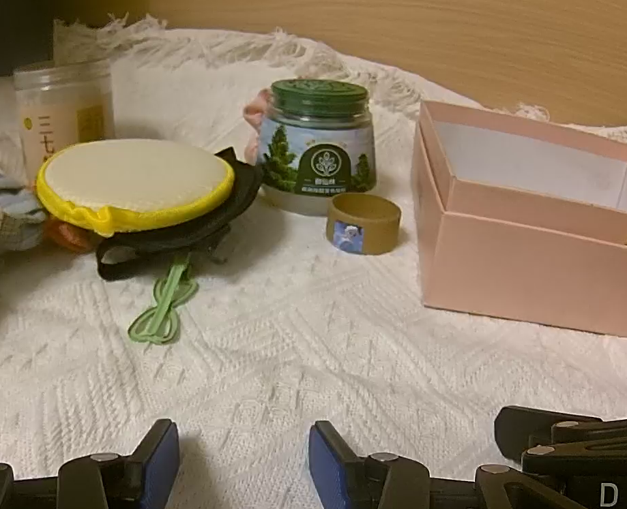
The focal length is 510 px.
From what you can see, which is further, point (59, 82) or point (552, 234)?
point (59, 82)

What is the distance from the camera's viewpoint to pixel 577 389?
0.661ft

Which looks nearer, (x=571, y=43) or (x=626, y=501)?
(x=626, y=501)

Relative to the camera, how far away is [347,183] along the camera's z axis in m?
0.328

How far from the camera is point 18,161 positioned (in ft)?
1.246

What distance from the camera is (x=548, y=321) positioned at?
24.3 cm

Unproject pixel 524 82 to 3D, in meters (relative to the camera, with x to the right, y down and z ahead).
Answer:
(0.206, -0.168, 0.443)

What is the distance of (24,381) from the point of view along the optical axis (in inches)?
6.94

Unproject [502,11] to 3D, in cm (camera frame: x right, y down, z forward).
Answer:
(18.5, -23.3, 42.3)

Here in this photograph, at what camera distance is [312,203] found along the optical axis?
0.330m

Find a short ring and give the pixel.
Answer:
(366,225)

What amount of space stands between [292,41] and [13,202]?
0.294 m

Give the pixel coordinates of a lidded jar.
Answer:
[318, 147]

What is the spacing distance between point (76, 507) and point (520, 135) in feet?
1.343

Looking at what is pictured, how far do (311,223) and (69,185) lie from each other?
0.153 meters

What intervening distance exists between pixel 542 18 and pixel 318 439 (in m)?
0.454

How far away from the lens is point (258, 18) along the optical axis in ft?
1.566

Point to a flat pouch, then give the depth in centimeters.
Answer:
(171, 242), 24.2 centimeters

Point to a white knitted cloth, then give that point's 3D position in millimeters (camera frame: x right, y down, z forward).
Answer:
[239,341], at (-31, 37, 214)

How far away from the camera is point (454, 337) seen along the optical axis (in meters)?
0.229

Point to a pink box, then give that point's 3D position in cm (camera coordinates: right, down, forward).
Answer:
[580, 287], at (13.5, 1.3, 23.1)

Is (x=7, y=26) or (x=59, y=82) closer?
(x=59, y=82)
